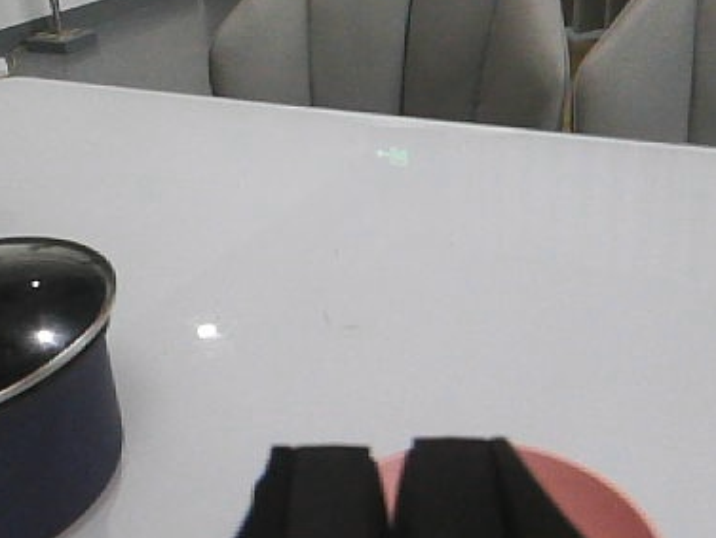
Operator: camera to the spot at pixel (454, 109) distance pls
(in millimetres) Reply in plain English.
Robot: The range from the camera to the spot at pixel (454, 109) is 1228 millimeters.
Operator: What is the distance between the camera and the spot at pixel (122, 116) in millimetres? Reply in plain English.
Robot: The spot at pixel (122, 116) appears at a camera distance of 1019 millimeters.
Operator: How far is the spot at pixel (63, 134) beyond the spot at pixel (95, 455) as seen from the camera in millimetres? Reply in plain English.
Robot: Measured from the camera, the spot at pixel (63, 134) sits behind the spot at pixel (95, 455) by 527 millimeters.
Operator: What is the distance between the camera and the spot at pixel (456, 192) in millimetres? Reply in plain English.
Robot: The camera is separated from the spot at pixel (456, 192) by 787 millimeters.
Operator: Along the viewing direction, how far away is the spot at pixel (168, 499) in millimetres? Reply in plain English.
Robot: The camera sees the spot at pixel (168, 499) at a depth of 464 millimeters.
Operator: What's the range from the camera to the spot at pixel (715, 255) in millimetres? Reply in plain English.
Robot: The spot at pixel (715, 255) has a depth from the camera of 663 millimeters.
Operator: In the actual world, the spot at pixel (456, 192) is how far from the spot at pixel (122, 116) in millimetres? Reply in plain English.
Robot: The distance separating the spot at pixel (456, 192) and the spot at pixel (122, 116) is roughly 423 millimeters.
